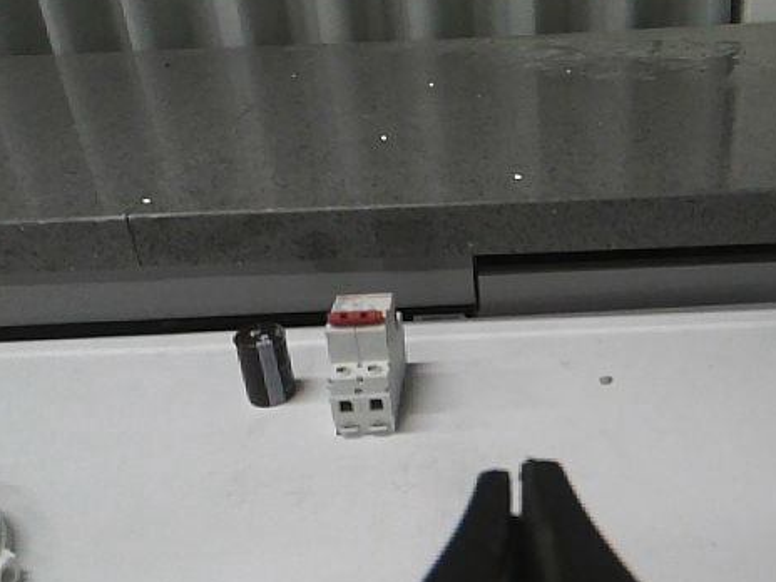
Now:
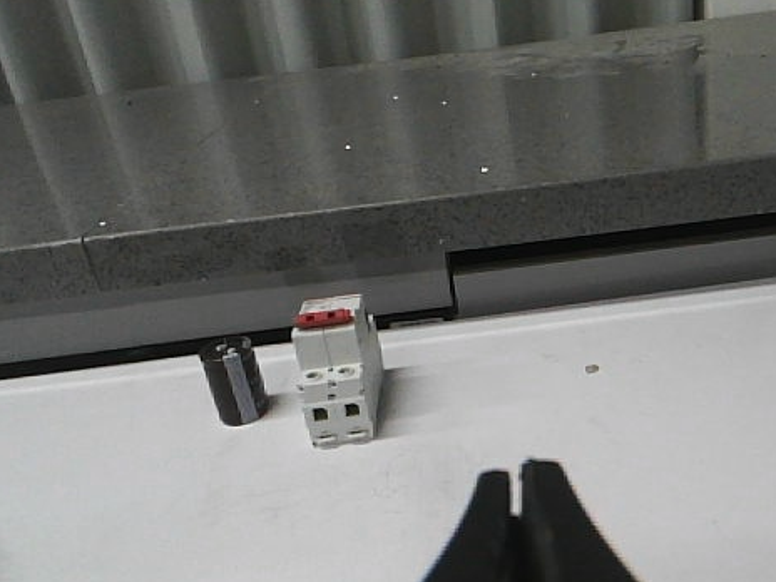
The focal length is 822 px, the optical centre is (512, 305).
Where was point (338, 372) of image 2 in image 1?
[366, 368]
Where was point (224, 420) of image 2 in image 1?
[253, 401]
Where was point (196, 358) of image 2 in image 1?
[227, 337]
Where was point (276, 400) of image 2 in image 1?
[303, 384]
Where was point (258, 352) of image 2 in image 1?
[287, 336]
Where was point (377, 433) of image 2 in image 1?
[397, 427]
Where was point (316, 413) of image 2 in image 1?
[342, 405]
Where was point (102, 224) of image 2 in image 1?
[146, 202]
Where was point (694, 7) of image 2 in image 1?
[732, 7]
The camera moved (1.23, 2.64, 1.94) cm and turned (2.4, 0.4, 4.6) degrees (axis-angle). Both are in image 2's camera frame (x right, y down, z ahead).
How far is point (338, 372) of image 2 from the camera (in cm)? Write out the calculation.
Match in image 1: (366, 368)
Lens distortion: small
Without the rotation = (366, 368) rotated by (-2.4, -0.4, -4.6) degrees = (366, 415)
Parallax in y = 415 - 372 = 43 px
Pixels from centre = 415 - 305 = 110 px
Depth = (focal length × move down - pixels from centre × move ahead) / parallax = (822 × 2.64 - 110 × 1.94) / 43 = (2170.08 - 213.4) / 43 = 1956.68 / 43 = 45.5 cm
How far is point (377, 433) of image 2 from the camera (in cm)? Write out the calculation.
Match in image 1: (397, 427)
Lens distortion: small
Without the rotation = (397, 427) rotated by (-2.4, -0.4, -4.6) degrees = (402, 472)
Parallax in y = 472 - 433 = 39 px
Pixels from centre = 472 - 305 = 167 px
Depth = (focal length × move down - pixels from centre × move ahead) / parallax = (822 × 2.64 - 167 × 1.94) / 39 = (2170.08 - 323.98) / 39 = 1846.1 / 39 = 47.3 cm
